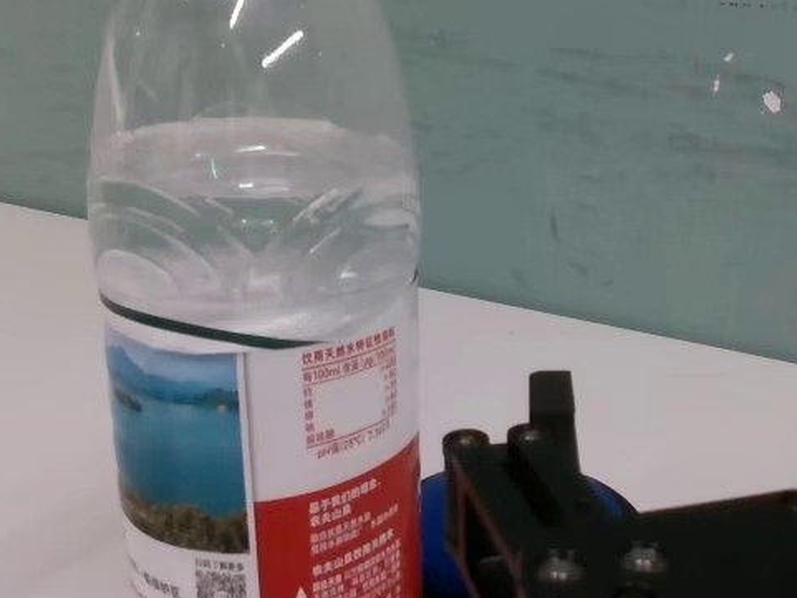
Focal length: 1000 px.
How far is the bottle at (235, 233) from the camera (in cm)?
18.6
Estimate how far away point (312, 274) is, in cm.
18.3
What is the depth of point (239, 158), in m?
0.176
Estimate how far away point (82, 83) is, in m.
0.644
